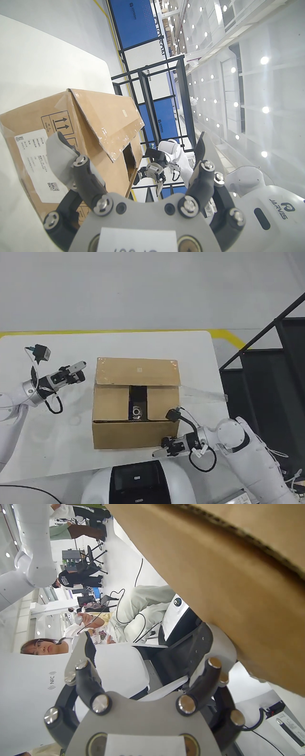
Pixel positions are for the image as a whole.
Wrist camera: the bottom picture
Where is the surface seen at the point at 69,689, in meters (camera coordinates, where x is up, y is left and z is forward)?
(-0.041, 0.050, 0.071)

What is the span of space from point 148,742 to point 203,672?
0.047m

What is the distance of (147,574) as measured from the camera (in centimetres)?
148.0

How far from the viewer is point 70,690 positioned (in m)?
0.071

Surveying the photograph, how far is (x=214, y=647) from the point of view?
78 mm

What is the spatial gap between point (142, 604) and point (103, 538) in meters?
2.938

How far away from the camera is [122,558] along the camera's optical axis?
2005 millimetres

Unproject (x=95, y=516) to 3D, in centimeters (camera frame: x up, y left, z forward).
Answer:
(221.2, 104.4, 212.7)

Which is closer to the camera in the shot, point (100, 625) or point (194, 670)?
point (194, 670)

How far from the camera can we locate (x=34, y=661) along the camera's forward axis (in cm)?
25.0

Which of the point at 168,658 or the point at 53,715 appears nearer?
the point at 53,715

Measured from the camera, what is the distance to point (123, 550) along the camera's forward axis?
1912 mm

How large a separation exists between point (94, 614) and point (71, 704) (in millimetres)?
1121

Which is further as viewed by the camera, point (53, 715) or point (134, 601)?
point (134, 601)

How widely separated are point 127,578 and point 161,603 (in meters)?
1.476

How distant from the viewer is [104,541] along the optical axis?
272.6cm

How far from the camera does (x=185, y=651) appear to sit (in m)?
0.617
